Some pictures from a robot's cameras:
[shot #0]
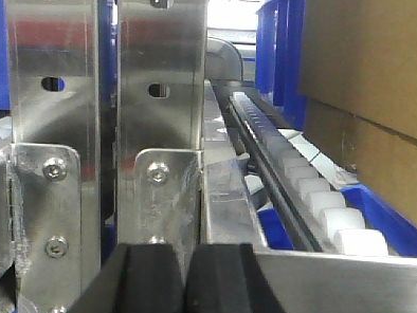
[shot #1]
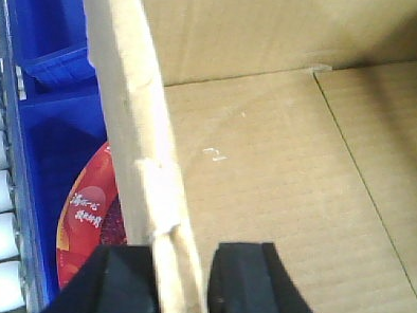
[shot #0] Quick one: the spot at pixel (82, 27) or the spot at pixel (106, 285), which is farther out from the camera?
The spot at pixel (82, 27)

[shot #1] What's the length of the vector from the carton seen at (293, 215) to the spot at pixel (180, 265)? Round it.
23 centimetres

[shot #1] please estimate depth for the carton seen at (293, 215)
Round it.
32 centimetres

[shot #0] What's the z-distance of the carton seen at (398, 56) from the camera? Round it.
33 centimetres

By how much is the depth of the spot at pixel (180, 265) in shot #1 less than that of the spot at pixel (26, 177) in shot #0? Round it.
19 centimetres

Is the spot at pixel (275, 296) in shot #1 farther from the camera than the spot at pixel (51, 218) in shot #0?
No

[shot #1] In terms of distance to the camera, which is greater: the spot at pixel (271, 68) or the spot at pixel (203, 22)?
The spot at pixel (271, 68)

